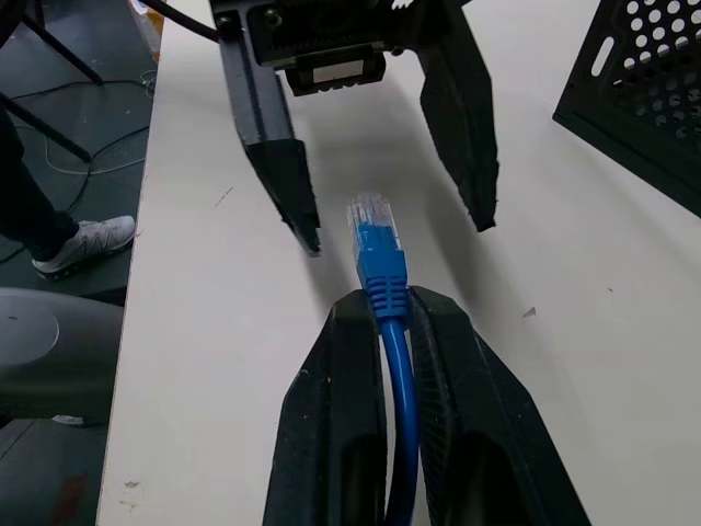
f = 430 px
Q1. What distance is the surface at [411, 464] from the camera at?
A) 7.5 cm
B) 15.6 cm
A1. A)

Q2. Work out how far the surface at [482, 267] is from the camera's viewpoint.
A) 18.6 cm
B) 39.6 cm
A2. A)

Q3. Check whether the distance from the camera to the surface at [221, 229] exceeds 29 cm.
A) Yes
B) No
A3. B)

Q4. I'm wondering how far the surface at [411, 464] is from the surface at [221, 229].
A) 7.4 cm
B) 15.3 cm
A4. B)

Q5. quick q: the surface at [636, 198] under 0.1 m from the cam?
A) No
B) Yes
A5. A)

